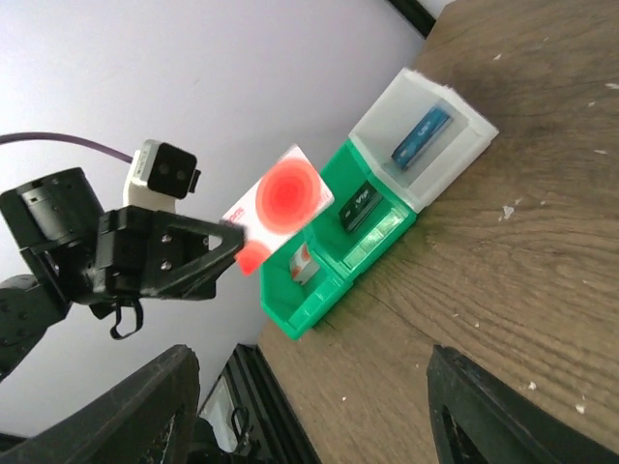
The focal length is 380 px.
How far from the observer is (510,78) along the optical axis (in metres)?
0.450

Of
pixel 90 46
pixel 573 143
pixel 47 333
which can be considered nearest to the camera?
pixel 573 143

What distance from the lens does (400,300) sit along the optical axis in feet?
1.411

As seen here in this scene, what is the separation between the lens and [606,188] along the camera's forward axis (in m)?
0.299

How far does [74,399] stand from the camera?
0.653m

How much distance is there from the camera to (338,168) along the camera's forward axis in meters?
0.574

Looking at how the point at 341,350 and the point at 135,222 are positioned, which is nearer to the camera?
the point at 135,222

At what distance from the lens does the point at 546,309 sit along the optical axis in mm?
293

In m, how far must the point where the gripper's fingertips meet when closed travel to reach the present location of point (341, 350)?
0.399

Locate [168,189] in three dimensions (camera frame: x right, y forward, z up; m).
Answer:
(-0.119, 0.323, 0.036)

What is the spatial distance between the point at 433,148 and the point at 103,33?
0.511 meters

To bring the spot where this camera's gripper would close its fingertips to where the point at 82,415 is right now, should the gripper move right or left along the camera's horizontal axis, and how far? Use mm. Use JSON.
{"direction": "left", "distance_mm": 37}

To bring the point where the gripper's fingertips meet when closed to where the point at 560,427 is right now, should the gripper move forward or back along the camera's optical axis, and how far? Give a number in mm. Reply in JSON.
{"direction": "back", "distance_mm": 39}

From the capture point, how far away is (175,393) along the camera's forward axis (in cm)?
8.0

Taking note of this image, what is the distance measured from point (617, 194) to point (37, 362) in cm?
80.0

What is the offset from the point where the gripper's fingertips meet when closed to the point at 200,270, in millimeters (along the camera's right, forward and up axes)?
(-80, 181, 6)

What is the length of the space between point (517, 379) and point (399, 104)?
15.09 inches

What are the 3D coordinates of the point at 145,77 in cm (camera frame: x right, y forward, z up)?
(-25.5, 59.0, 24.3)

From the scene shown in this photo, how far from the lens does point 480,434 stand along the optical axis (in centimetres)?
6.7

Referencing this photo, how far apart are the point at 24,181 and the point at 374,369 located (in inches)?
22.38

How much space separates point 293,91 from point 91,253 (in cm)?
47.5

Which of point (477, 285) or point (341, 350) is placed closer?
point (477, 285)

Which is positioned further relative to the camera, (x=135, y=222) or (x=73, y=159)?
(x=73, y=159)

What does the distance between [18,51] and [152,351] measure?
1.681ft

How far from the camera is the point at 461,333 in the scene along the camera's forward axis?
1.134 feet

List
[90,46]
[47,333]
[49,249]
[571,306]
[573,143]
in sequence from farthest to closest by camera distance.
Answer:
[47,333], [90,46], [573,143], [49,249], [571,306]

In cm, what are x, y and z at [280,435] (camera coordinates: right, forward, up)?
(-3.5, 48.8, -26.5)
